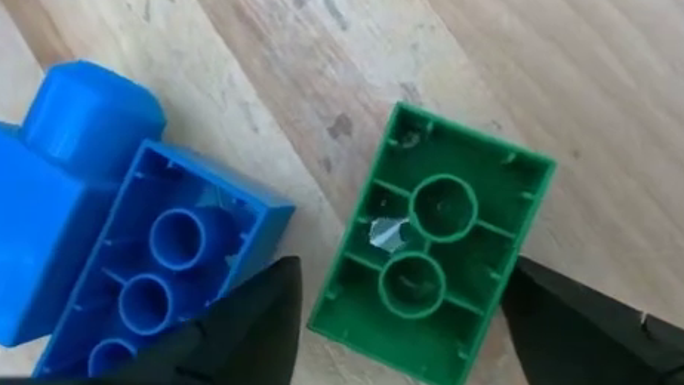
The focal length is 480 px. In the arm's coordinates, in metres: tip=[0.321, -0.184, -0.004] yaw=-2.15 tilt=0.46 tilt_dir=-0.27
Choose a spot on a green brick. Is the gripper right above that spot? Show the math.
Green brick: pixel (458, 182)
Spot straight below the gripper: (399, 270)
Gap right in the image ≈ 0.012 m
Gap up in the image ≈ 0.018 m
Image right, in the arm's axes = (cos(yaw), sin(yaw)) = (cos(-2.15), sin(-2.15)) = (-0.547, -0.837)
Image up, in the arm's axes = (-sin(yaw), cos(yaw)) = (0.837, -0.547)
Move = gap right × image right + gap up × image up = 0.012 × (-0.547, -0.837) + 0.018 × (0.837, -0.547) = (0.009, -0.020) m
Target = tip + move = (0.321, -0.184) + (0.009, -0.020) = (0.330, -0.204) m
Length of the move = √(0.009² + (-0.020)²) = 0.022 m
Lined up (within 0.02 m)? 0.022 ≥ 0.02, so no
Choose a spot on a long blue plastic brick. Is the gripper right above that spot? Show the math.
Long blue plastic brick: pixel (194, 227)
Spot straight below the gripper: (399, 270)
Gap right in the image ≈ -0.045 m
Gap up in the image ≈ 0.011 m
Image right, in the arm's axes = (cos(yaw), sin(yaw)) = (cos(-2.15), sin(-2.15)) = (-0.547, -0.837)
Image up, in the arm's axes = (-sin(yaw), cos(yaw)) = (0.837, -0.547)
Move = gap right × image right + gap up × image up = -0.045 × (-0.547, -0.837) + 0.011 × (0.837, -0.547) = (0.034, 0.032) m
Target = tip + move = (0.321, -0.184) + (0.034, 0.032) = (0.355, -0.152) m
Length of the move = √(0.034² + 0.032²) = 0.047 m
Lined up (within 0.02 m)? 0.047 ≥ 0.02, so no
